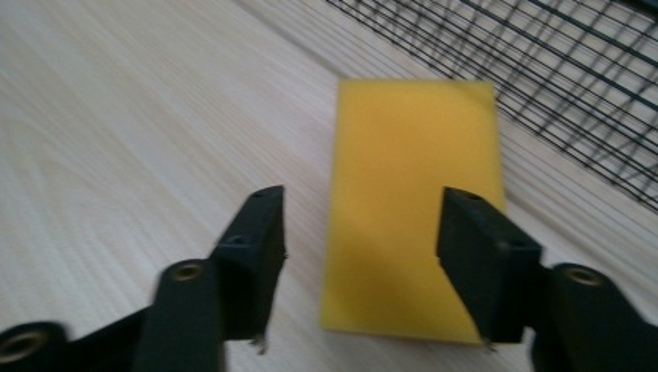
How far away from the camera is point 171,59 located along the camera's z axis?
0.674 feet

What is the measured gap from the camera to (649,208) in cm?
15.4

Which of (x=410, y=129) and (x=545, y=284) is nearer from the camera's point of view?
(x=545, y=284)

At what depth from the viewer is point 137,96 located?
19.7 centimetres

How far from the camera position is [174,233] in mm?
166

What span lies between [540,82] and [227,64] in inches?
6.93

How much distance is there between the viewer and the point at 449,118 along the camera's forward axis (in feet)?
0.496

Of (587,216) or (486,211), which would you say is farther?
(587,216)

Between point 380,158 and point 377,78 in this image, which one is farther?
point 377,78

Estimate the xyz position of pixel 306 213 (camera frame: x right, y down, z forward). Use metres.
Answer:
(-0.011, 0.013, 0.165)

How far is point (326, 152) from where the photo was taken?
0.176 metres

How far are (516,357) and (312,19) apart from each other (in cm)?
20.5

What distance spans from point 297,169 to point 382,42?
9.3 centimetres

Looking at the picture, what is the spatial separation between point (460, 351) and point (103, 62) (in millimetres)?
253

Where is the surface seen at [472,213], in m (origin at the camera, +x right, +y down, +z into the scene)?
(0.035, 0.007, 0.081)

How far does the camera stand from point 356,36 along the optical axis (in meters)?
0.201

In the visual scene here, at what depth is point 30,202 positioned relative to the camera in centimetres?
17.7
